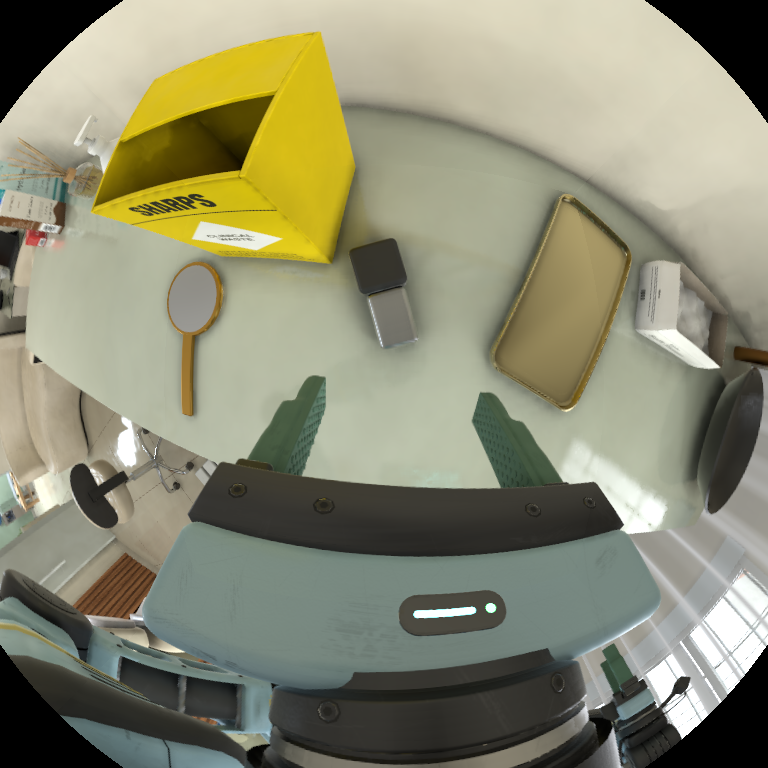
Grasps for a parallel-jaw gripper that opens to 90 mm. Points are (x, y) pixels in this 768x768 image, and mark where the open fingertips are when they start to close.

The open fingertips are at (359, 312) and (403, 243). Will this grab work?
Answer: Yes

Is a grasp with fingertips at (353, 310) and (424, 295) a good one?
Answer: Yes

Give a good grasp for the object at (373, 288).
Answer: [[353, 305], [417, 289]]

